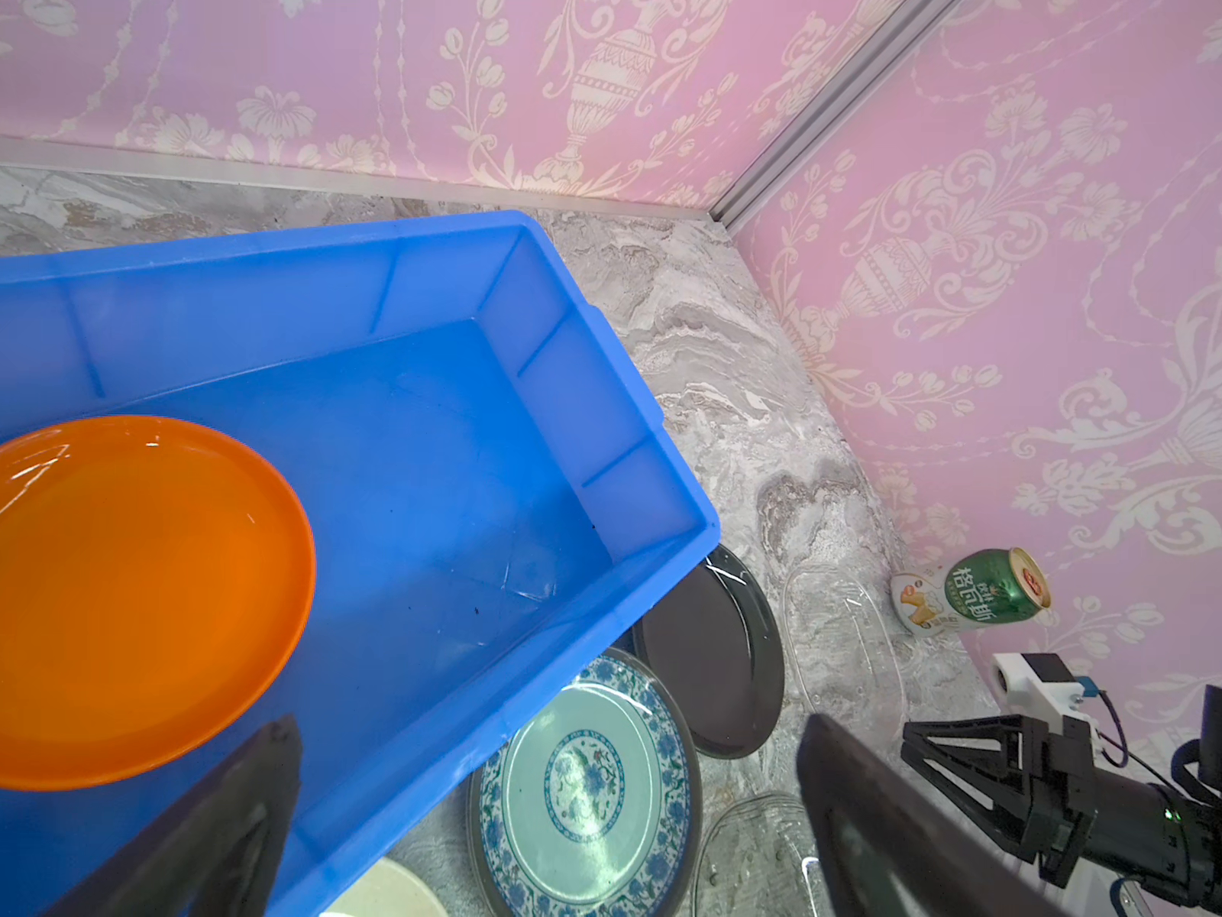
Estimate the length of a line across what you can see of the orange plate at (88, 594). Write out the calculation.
Actual span ≈ 14.2 cm
Opposite edges: (17, 440), (155, 766)
Span in pixels = √((155 − 17)² + (766 − 440)²) = 354 px
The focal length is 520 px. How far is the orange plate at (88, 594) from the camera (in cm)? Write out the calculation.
Distance = focal length × actual span / span in pixels = 520 × 14.2 / 354 = 20.9 cm
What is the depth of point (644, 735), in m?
0.335
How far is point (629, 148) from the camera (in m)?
0.567
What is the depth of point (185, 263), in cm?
22.3
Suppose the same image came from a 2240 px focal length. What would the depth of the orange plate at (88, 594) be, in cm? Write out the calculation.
Distance = focal length × actual span / span in pixels = 2240 × 14.2 / 354 = 89.9 cm
